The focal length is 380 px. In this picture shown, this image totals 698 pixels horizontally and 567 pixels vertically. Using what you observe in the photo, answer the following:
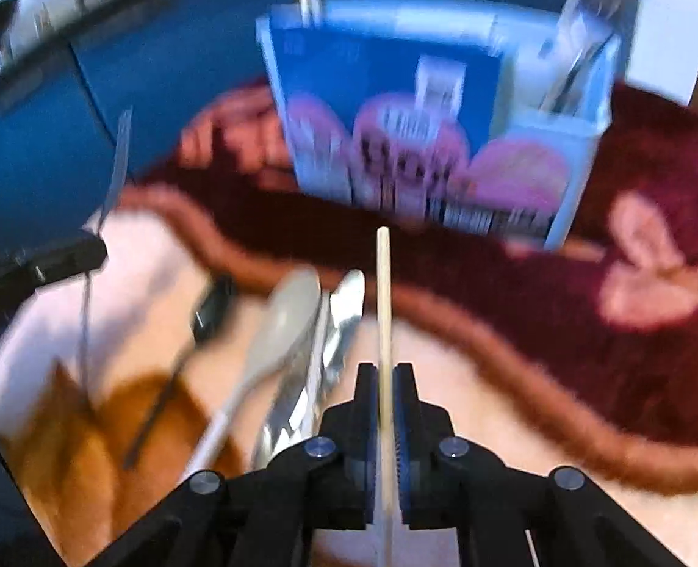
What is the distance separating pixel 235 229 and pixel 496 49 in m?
0.183

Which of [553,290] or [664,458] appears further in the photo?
[553,290]

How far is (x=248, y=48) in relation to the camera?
52.1cm

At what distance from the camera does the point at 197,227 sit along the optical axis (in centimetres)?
24.2

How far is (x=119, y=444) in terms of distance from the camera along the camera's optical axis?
0.158 m

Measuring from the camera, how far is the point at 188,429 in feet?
0.521

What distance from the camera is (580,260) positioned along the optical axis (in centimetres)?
17.8

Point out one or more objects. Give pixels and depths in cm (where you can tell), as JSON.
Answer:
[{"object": "blue box", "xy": [430, 112], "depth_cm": 15.3}, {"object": "chopstick", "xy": [382, 295]}]

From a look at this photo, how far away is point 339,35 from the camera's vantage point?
142 millimetres

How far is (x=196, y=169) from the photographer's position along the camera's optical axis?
0.964 feet

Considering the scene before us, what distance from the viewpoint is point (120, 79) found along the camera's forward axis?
17.70 inches

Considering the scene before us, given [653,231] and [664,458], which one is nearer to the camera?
[664,458]

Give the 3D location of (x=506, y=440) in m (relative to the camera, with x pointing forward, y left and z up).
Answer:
(0.133, -0.062, -0.064)

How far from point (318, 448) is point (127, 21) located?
628 millimetres

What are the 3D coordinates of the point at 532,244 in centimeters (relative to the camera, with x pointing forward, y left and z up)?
(19.1, -10.2, 2.2)

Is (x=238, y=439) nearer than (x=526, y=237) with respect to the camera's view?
Yes

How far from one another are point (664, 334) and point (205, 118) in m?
0.436

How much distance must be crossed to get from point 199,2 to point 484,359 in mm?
617
